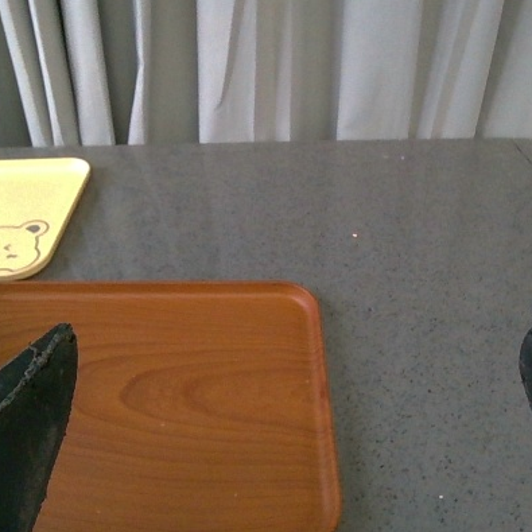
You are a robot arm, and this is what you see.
Aligning the claw with the plate at column 198, row 433 in the gripper's frame takes 46 mm to the left and 227 mm down.
